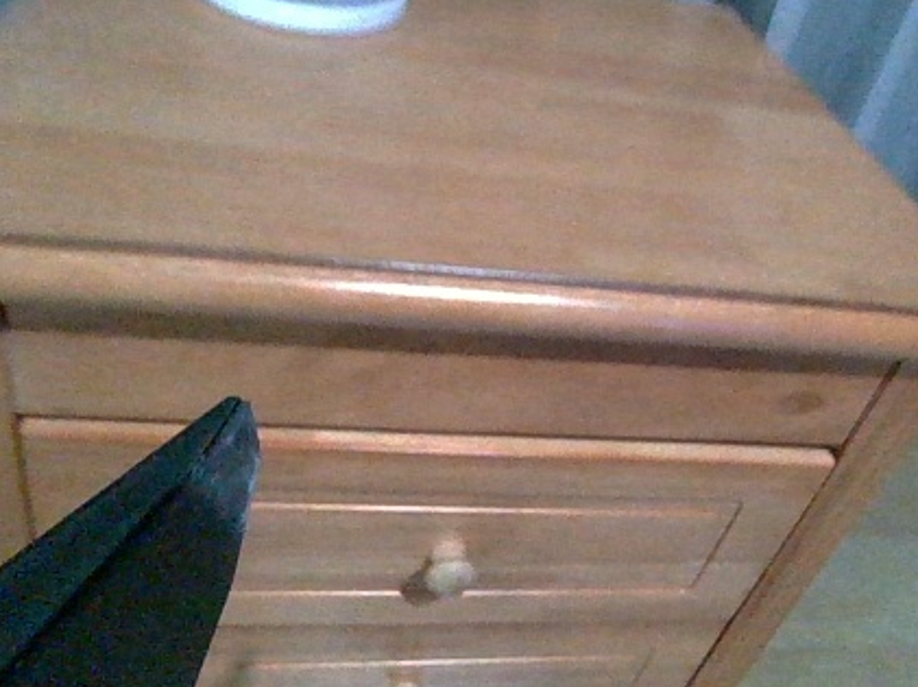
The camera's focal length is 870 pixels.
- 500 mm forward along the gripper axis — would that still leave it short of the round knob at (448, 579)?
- No.
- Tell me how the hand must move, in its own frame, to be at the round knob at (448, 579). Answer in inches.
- 1.8 in to the left; 10.9 in down; 8.2 in forward.
